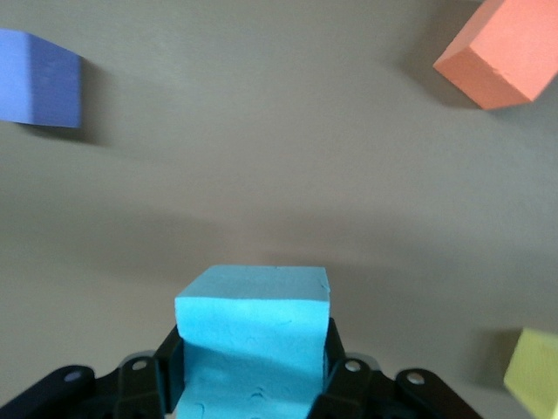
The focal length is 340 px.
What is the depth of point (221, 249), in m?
0.312
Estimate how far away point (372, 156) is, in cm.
29.4
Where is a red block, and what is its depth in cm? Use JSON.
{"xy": [500, 60], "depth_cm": 22.4}
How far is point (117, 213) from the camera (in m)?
0.308
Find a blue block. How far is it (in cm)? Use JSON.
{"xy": [39, 72], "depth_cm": 24.2}
